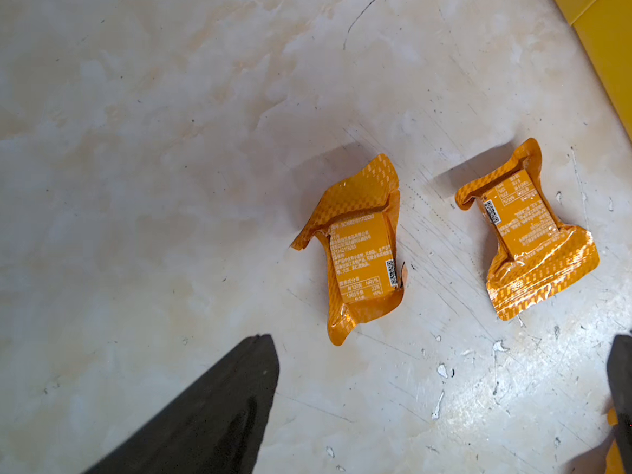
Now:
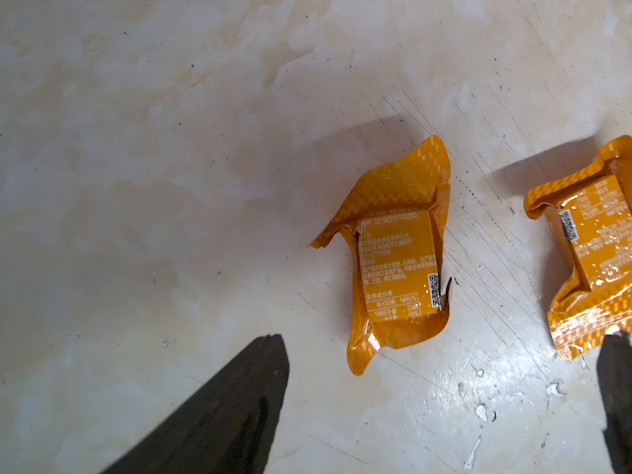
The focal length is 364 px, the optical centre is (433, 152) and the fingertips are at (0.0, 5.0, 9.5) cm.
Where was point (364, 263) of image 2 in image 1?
[336, 257]
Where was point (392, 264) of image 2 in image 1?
[357, 256]
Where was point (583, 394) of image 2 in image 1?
[522, 347]
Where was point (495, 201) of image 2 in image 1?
[438, 200]
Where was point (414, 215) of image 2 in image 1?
[371, 216]
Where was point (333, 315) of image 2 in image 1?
[317, 304]
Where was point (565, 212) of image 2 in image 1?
[488, 202]
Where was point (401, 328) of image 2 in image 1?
[369, 305]
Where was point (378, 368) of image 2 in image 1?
[356, 343]
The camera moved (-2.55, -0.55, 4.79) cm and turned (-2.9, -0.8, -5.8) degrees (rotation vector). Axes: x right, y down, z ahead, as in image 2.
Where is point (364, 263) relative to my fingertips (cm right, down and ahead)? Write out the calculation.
In image 1: (336, 257)
Lens distortion: small
Corrected for the turn = (336, 257) rotated by (2.9, 0.8, 5.8) degrees = (334, 227)
Parallax in y = 227 - 263 = -36 px
Pixels from centre = 227 - 152 = 75 px
Depth = (focal length * move down - pixels from centre * move ahead) / parallax = (364 * (-0.55) - 75 * 4.79) / (-36) = (-200.2 - 359.25) / (-36) = -559.45 / (-36) = 15.5 cm
Right of the camera: about -2.9 cm
Down from the camera: about 4.4 cm
From the fingertips = (right, down, depth) - fingertips = (-2.9, 4.4, 15.5) - (0.0, 5.0, 9.5) = (-2.9, -0.6, 6.0) cm
Between the fingers? no
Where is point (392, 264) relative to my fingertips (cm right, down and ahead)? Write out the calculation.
In image 1: (357, 256)
Lens distortion: small
Corrected for the turn = (357, 256) rotated by (2.9, 0.8, 5.8) degrees = (354, 228)
Parallax in x = 354 - 392 = -38 px
Pixels from centre = 354 - 433 = -79 px
Depth = (focal length * move right - pixels from centre * move ahead) / parallax = (364 * (-2.55) - (-79) * 4.79) / (-38) = (-928.2 - (-378.41)) / (-38) = -549.79 / (-38) = 14.5 cm
Right of the camera: about -1.6 cm
Down from the camera: about 4.2 cm
From the fingertips = (right, down, depth) - fingertips = (-1.6, 4.2, 14.5) - (0.0, 5.0, 9.5) = (-1.6, -0.8, 5.0) cm
Between the fingers? no
